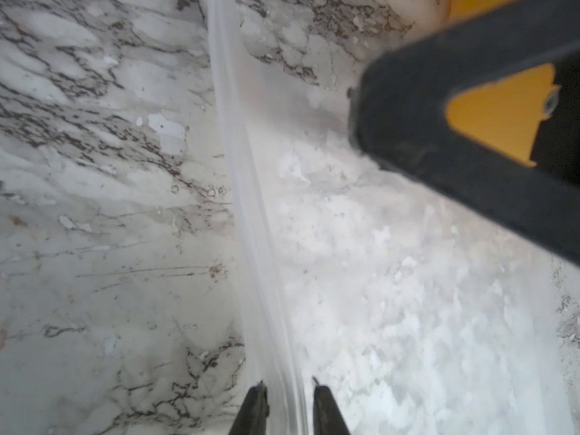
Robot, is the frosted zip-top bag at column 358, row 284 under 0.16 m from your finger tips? yes
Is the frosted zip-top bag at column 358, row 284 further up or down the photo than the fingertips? up
